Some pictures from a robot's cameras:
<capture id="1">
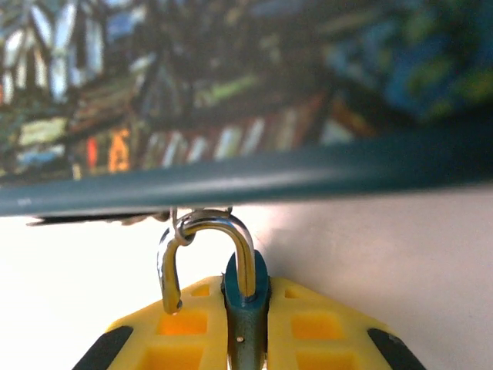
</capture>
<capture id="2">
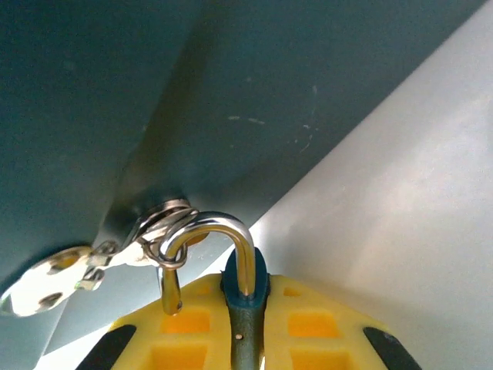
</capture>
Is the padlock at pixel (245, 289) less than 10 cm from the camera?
yes

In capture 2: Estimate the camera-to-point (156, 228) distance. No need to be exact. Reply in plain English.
The range from the camera to point (156, 228) is 7 cm.

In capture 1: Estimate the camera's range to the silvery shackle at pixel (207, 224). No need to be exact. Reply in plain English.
The camera is separated from the silvery shackle at pixel (207, 224) by 7 cm.

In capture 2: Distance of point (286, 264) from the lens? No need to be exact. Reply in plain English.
The range from the camera to point (286, 264) is 10 cm.

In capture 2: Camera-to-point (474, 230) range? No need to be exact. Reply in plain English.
Seen from the camera, point (474, 230) lies at a depth of 7 cm.

